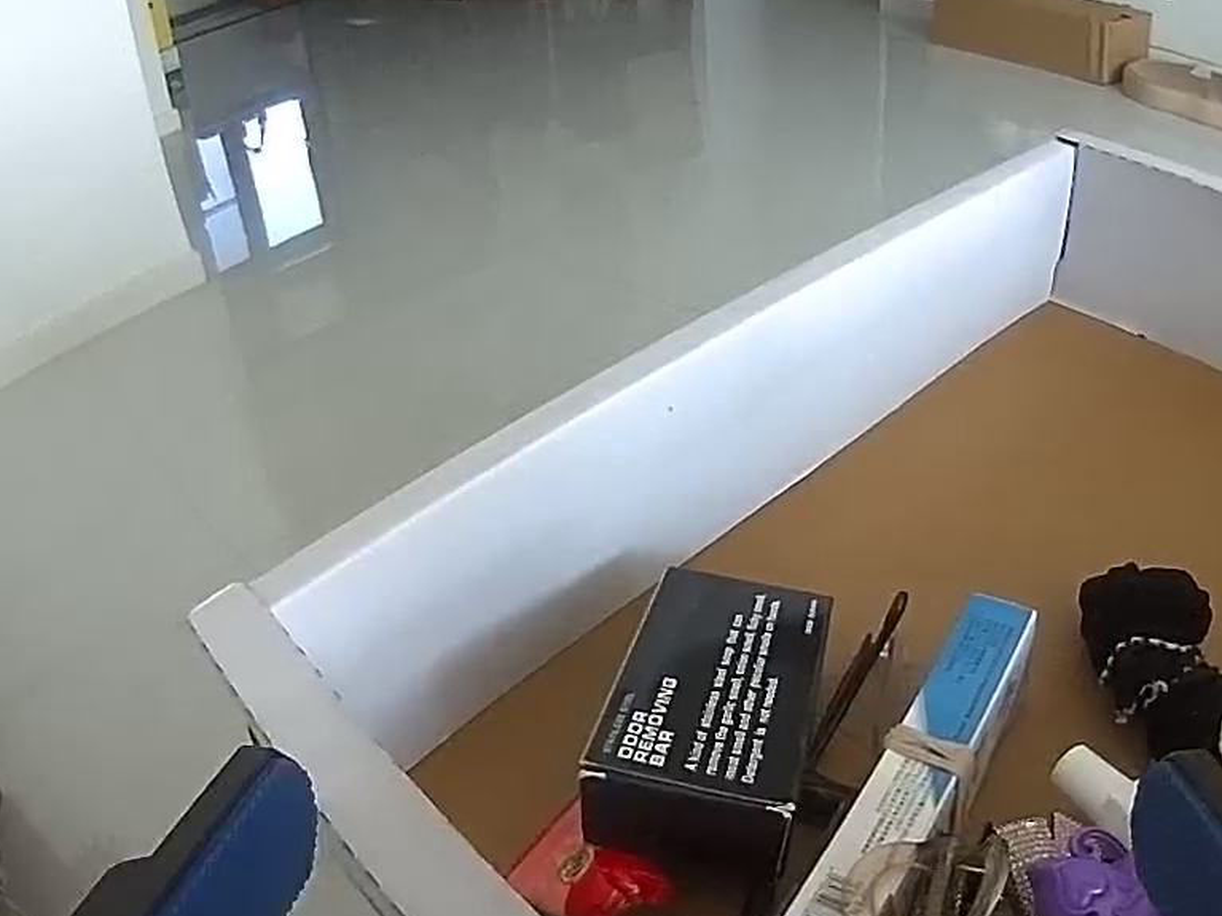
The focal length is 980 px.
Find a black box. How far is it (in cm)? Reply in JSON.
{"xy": [700, 749], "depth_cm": 27.2}
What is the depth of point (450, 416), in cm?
143.5
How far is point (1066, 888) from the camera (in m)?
0.220
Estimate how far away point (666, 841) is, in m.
0.265
